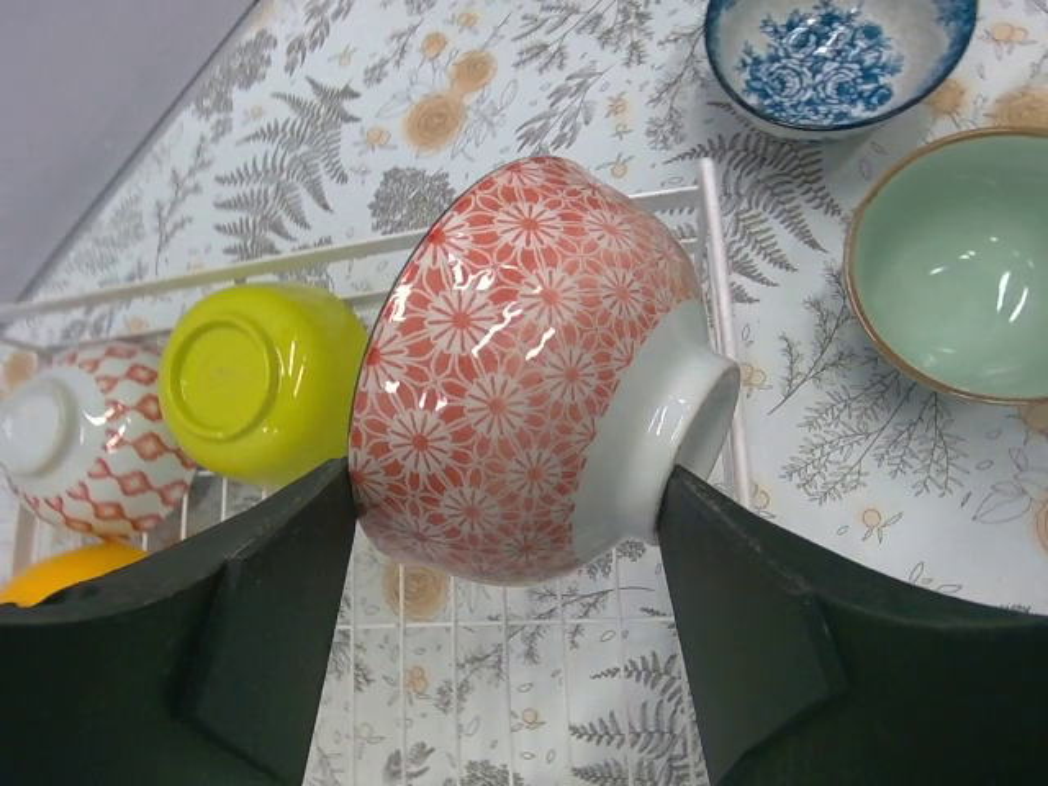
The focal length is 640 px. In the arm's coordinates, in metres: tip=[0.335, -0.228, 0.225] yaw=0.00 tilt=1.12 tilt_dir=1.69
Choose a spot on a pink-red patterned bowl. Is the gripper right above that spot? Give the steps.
Pink-red patterned bowl: pixel (541, 375)
Going straight down, the gripper lands at: (505, 476)
Gap right in the picture ≈ 0.014 m
Gap up in the picture ≈ 0.016 m
Picture right, in the arm's axes = (cos(yaw), sin(yaw)) = (cos(0.00), sin(0.00)) = (1.000, 0.000)
Picture up, in the arm's axes = (-sin(yaw), cos(yaw)) = (0.000, 1.000)
Move = gap right · picture right + gap up · picture up = 0.014 · (1.000, 0.000) + 0.016 · (0.000, 1.000) = (0.014, 0.016) m
Goal = tip + move = (0.335, -0.228) + (0.014, 0.016) = (0.349, -0.212) m
Distance to move = √(0.014² + 0.016²) = 0.021 m
Lined up (within 0.02 m)? 0.021 ≥ 0.02, so no
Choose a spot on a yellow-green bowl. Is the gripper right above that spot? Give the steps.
Yellow-green bowl: pixel (259, 367)
Going straight down, the gripper lands at: (505, 476)
Gap right in the picture ≈ -0.142 m
Gap up in the picture ≈ 0.064 m
Picture right, in the arm's axes = (cos(yaw), sin(yaw)) = (cos(0.00), sin(0.00)) = (1.000, 0.000)
Picture up, in the arm's axes = (-sin(yaw), cos(yaw)) = (0.000, 1.000)
Move = gap right · picture right + gap up · picture up = -0.142 · (1.000, 0.000) + 0.064 · (0.000, 1.000) = (-0.142, 0.064) m
Goal = tip + move = (0.335, -0.228) + (-0.142, 0.064) = (0.193, -0.164) m
Distance to move = √((-0.142)² + 0.064²) = 0.156 m
Lined up (within 0.02 m)? 0.156 ≥ 0.02, so no
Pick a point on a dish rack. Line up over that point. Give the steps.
Dish rack: pixel (38, 541)
Going straight down, the gripper lands at: (505, 476)
Gap right in the picture ≈ -0.369 m
Gap up in the picture ≈ -0.014 m
Picture right, in the arm's axes = (cos(yaw), sin(yaw)) = (cos(0.00), sin(0.00)) = (1.000, 0.000)
Picture up, in the arm's axes = (-sin(yaw), cos(yaw)) = (0.000, 1.000)
Move = gap right · picture right + gap up · picture up = -0.369 · (1.000, 0.000) + (-0.014) · (0.000, 1.000) = (-0.369, -0.014) m
Goal = tip + move = (0.335, -0.228) + (-0.369, -0.014) = (-0.034, -0.242) m
Distance to move = √((-0.369)² + (-0.014)²) = 0.369 m
Lined up already (within 0.02 m)? 0.369 ≥ 0.02, so no
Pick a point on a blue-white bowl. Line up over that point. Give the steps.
Blue-white bowl: pixel (816, 69)
Going straight down, the gripper lands at: (505, 476)
Gap right in the picture ≈ 0.128 m
Gap up in the picture ≈ 0.240 m
Picture right, in the arm's axes = (cos(yaw), sin(yaw)) = (cos(0.00), sin(0.00)) = (1.000, 0.000)
Picture up, in the arm's axes = (-sin(yaw), cos(yaw)) = (0.000, 1.000)
Move = gap right · picture right + gap up · picture up = 0.128 · (1.000, 0.000) + 0.240 · (0.000, 1.000) = (0.128, 0.240) m
Goal = tip + move = (0.335, -0.228) + (0.128, 0.240) = (0.463, 0.012) m
Distance to move = √(0.128² + 0.240²) = 0.272 m
Lined up already (within 0.02 m)? 0.272 ≥ 0.02, so no
